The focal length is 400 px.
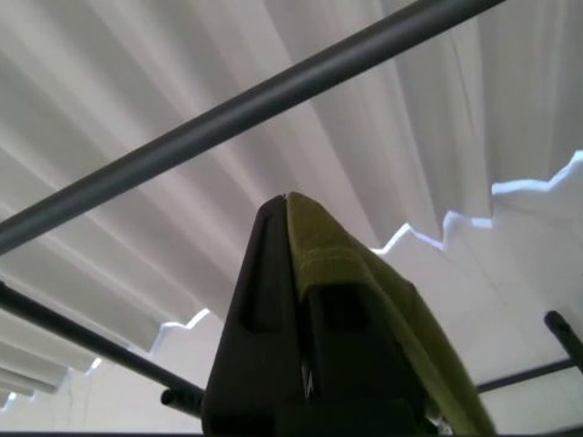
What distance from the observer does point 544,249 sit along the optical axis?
1.27 metres

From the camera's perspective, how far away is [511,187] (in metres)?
1.40

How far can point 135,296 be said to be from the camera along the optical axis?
57.22 inches

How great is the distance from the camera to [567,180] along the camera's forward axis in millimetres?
1371

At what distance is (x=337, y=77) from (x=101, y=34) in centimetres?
74.9

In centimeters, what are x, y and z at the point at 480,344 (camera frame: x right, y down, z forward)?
(54.0, 36.2, 118.0)

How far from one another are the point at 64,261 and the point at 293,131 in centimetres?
88.5

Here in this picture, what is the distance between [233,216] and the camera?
123.1cm

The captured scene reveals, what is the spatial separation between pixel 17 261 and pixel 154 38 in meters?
0.88

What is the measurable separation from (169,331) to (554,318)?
1.34 metres

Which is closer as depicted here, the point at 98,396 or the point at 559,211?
the point at 559,211

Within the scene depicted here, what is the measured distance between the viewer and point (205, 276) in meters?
1.42

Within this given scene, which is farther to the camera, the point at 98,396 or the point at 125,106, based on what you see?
the point at 98,396

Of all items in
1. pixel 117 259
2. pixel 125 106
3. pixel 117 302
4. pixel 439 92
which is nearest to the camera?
pixel 125 106

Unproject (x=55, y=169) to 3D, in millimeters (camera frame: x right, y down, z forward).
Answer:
(-607, -127, 959)

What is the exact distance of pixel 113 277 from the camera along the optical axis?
1.33 meters

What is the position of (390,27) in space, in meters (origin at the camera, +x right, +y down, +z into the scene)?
(0.054, -0.106, 0.223)

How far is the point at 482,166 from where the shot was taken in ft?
3.94

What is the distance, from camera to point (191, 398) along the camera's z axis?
25.16 inches

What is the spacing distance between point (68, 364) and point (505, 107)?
189.2 cm

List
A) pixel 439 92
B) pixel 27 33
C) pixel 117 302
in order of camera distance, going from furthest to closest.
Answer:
pixel 117 302, pixel 439 92, pixel 27 33

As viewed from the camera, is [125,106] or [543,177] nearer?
[125,106]

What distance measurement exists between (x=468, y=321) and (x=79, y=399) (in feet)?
5.13
